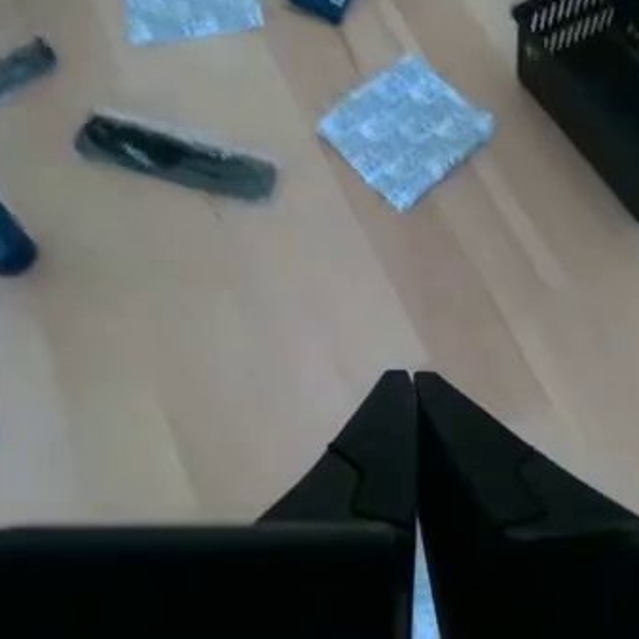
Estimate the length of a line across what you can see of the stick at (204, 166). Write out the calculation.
True size ~ 12.8 cm
Opposite edges: (78, 130), (273, 187)
Size in pixels = sqrt((273 - 78)**2 + (187 - 130)**2) = 203 px
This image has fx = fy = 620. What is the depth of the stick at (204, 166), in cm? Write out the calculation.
Distance = focal length * true size / size in pixels = 620 * 12.8 / 203 = 39.1 cm
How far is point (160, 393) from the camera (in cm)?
32.6
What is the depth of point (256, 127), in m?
0.389
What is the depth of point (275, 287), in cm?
35.0
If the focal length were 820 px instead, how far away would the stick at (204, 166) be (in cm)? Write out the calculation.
Distance = focal length * true size / size in pixels = 820 * 12.8 / 203 = 51.7 cm
